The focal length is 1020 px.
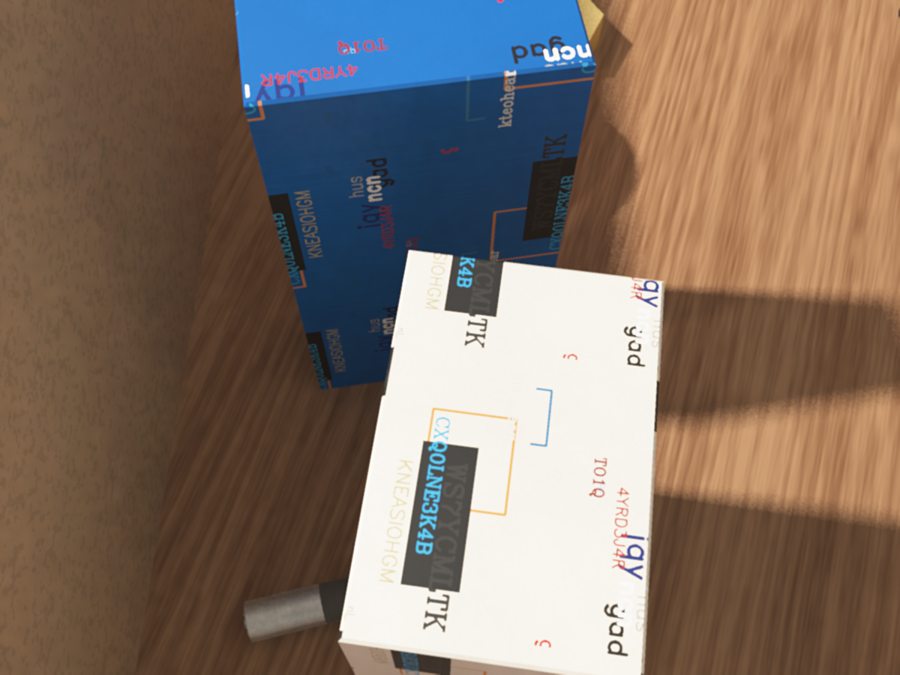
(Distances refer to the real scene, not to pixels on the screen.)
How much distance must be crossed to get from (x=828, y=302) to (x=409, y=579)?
27.8 centimetres

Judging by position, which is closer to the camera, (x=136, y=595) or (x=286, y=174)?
(x=286, y=174)

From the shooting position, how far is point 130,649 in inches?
13.92

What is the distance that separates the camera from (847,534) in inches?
15.09

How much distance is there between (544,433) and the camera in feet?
0.754

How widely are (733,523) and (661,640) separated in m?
0.053

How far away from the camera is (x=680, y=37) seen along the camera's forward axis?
1.608ft

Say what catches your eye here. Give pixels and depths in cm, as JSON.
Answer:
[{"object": "battery", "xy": [295, 610], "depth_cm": 35.6}]

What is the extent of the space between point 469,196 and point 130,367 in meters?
0.132

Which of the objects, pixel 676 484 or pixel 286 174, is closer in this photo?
pixel 286 174

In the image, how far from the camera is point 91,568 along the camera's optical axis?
312mm

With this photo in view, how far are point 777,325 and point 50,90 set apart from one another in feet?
0.956

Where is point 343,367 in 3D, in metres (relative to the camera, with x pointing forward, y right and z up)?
(0.391, -0.041, -0.012)

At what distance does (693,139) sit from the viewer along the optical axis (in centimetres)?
46.3

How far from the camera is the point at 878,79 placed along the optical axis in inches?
18.89

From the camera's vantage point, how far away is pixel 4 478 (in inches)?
9.84

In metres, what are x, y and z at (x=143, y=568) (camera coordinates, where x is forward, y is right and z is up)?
(0.365, -0.110, -0.083)

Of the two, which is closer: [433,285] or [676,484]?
[433,285]
